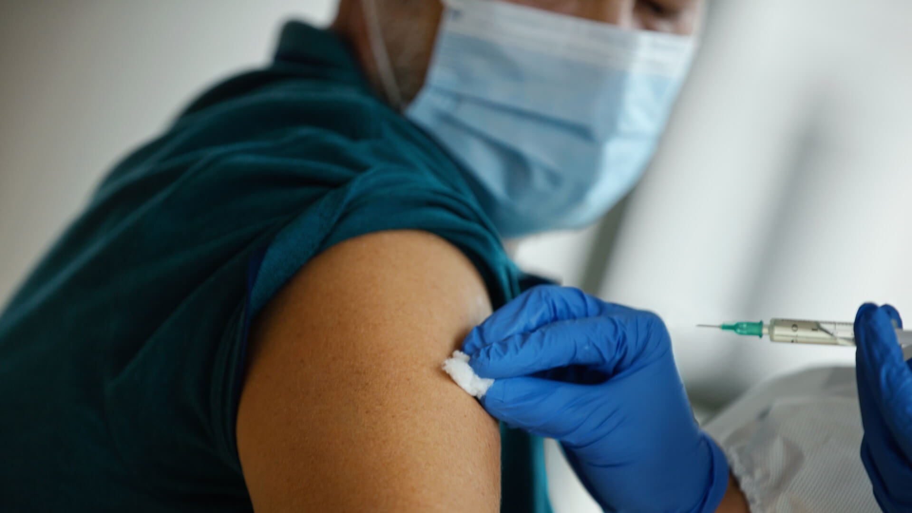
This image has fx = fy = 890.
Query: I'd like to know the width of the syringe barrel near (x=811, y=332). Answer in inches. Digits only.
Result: 0.4
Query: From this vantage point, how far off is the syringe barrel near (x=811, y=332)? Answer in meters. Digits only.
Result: 0.409
